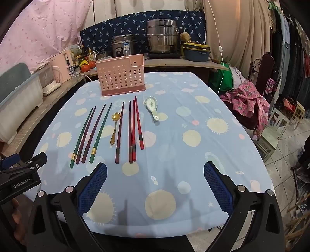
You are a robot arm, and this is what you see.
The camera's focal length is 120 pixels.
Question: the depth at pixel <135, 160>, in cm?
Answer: Approximately 23.6 cm.

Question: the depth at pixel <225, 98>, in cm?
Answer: Approximately 91.1 cm.

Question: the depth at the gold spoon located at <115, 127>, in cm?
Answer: Approximately 31.4 cm.

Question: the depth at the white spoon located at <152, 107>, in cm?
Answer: Approximately 36.3 cm.

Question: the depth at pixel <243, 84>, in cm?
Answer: Approximately 81.6 cm.

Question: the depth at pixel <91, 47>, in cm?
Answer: Approximately 104.6 cm.

